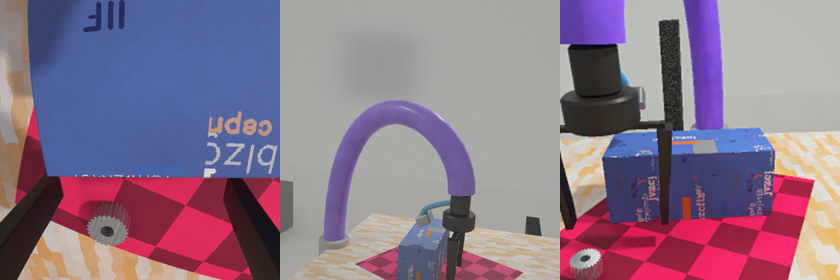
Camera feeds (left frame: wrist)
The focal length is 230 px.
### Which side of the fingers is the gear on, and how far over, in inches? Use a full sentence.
The sideways correction needed to align the end effector with the gear is 1.0 in to the left.

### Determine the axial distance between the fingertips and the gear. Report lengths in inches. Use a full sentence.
To be level with the gear, the gripper must still advance 0.4 in.

